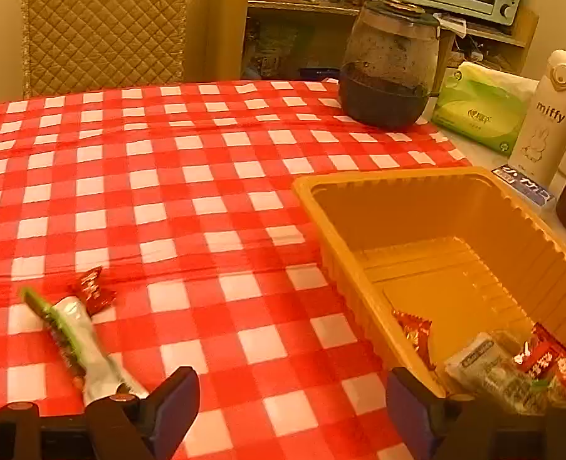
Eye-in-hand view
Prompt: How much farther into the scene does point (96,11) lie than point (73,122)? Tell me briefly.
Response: 47.2 centimeters farther.

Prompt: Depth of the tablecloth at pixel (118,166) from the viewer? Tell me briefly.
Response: The depth is 46.0 centimeters.

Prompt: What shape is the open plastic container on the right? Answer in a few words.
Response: Rectangular with rounded corners

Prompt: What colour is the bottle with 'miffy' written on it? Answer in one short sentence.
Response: The bottle is white or cream.

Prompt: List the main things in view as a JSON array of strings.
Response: ["checked tablecloth", "plastic tray", "wrapped snacks", "glass jar of dark contents", "tissue pack", "miffy bottle", "quilted chair back", "shelf", "gripper fingers"]

